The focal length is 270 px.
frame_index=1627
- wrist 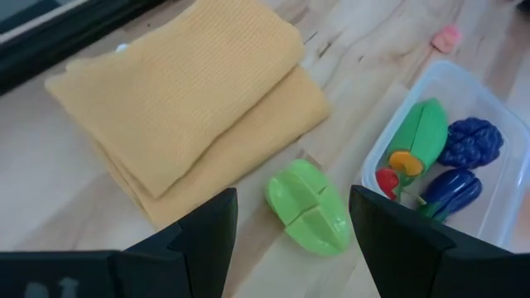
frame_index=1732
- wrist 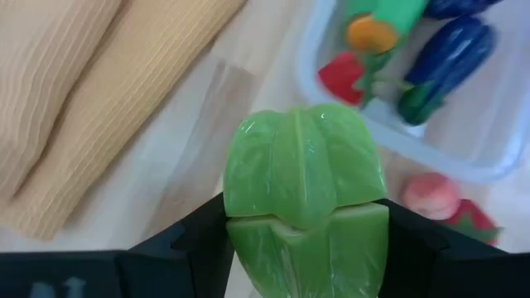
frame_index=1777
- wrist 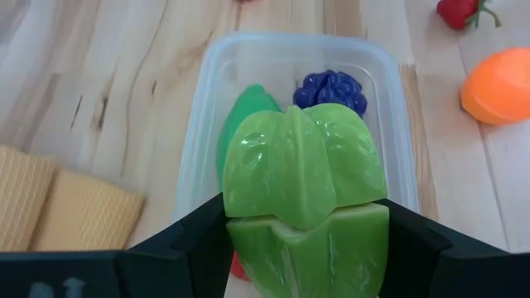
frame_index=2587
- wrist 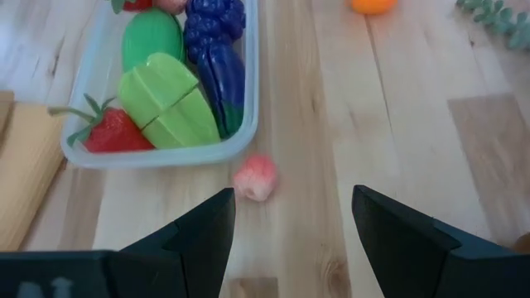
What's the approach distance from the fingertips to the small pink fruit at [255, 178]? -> 5.7 cm
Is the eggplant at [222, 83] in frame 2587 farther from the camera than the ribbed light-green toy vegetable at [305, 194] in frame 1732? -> yep
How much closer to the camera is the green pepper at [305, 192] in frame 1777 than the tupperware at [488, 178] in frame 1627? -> 18.0 cm
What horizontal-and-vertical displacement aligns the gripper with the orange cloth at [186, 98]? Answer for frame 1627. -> left 7.1 cm, then up 2.4 cm
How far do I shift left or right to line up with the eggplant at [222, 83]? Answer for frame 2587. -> left 4.2 cm
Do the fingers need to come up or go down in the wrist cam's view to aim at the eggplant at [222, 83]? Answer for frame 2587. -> up
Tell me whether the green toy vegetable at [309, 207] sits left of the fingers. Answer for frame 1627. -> nope
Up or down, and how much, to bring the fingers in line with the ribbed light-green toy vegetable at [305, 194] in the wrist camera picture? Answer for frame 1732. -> up 1.9 cm
